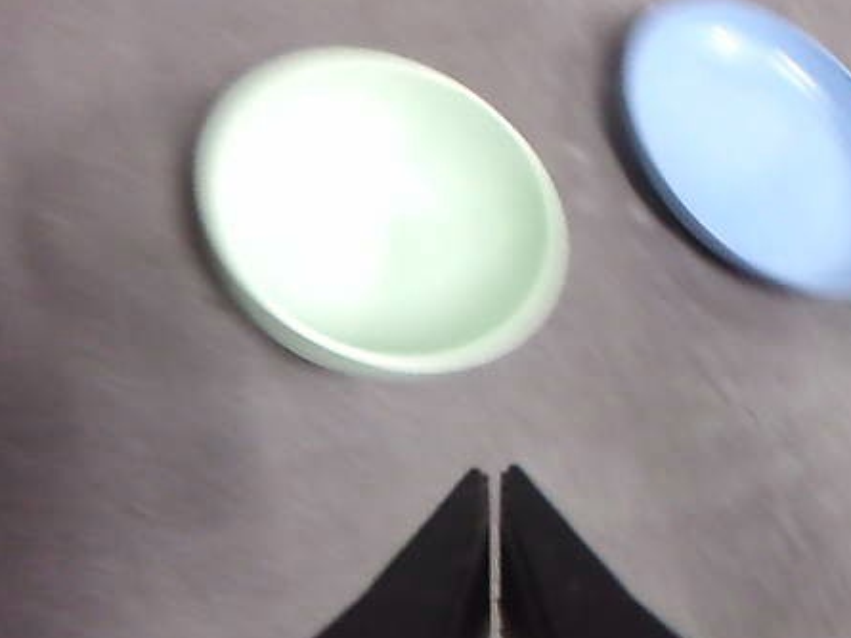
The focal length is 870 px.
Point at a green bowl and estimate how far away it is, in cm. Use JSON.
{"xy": [377, 207], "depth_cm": 38.2}
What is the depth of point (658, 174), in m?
0.436
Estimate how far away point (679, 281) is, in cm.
44.1
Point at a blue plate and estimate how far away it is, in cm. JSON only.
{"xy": [769, 142], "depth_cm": 52.1}
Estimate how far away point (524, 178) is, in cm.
36.3
